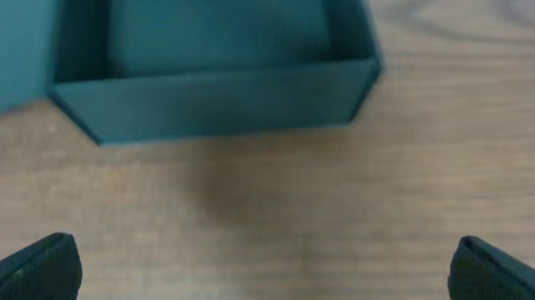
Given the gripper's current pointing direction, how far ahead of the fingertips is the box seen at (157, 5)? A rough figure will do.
Approx. 27 cm.
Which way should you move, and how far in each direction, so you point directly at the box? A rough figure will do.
9 cm left, 1 cm up.
